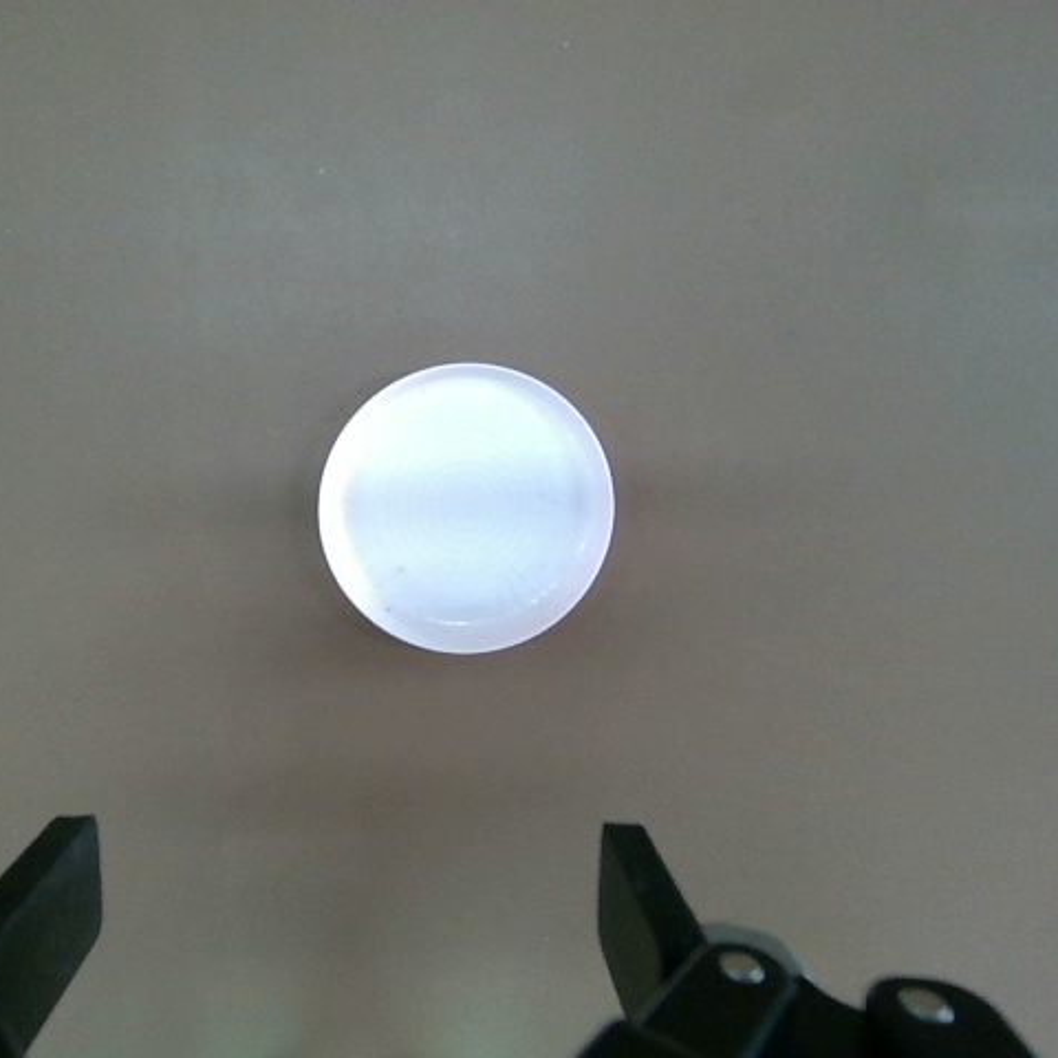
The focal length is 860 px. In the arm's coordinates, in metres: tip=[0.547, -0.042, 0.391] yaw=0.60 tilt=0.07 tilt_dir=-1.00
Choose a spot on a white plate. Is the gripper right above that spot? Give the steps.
White plate: pixel (466, 508)
Going straight down, the gripper lands at: (391, 513)
Gap right in the image ≈ 0.048 m
Gap up in the image ≈ 0.002 m
Image right, in the arm's axes = (cos(yaw), sin(yaw)) = (cos(0.60), sin(0.60)) = (0.825, 0.565)
Image up, in the arm's axes = (-sin(yaw), cos(yaw)) = (-0.565, 0.825)
Move = gap right · image right + gap up · image up = 0.048 · (0.825, 0.565) + 0.002 · (-0.565, 0.825) = (0.038, 0.029) m
Goal = tip + move = (0.547, -0.042) + (0.038, 0.029) = (0.585, -0.013) m
Distance to move = √(0.038² + 0.029²) = 0.048 m
Lined up (within 0.02 m)? 0.048 ≥ 0.02, so no
